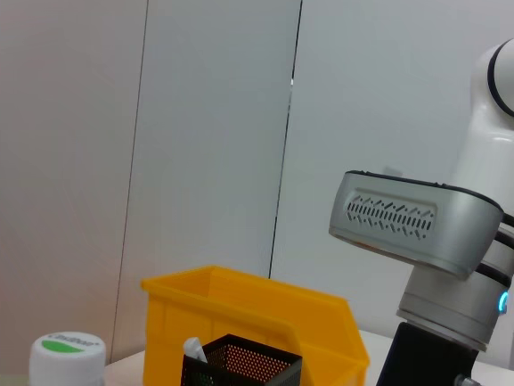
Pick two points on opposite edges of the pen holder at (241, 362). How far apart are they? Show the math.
Actual size ≈ 9.4 cm
Edge pixels: (183, 361), (301, 361)
Apparent size = 301 - 183 = 118 px
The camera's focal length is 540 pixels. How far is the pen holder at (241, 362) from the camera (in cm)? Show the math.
Depth = focal length × actual size / apparent size = 540 × 9.4 / 118 = 43.0 cm
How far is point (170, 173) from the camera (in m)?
0.719
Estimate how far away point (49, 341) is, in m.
0.240
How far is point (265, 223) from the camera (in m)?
0.965
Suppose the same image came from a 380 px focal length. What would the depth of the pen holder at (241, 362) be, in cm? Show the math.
Depth = focal length × actual size / apparent size = 380 × 9.4 / 118 = 30.3 cm
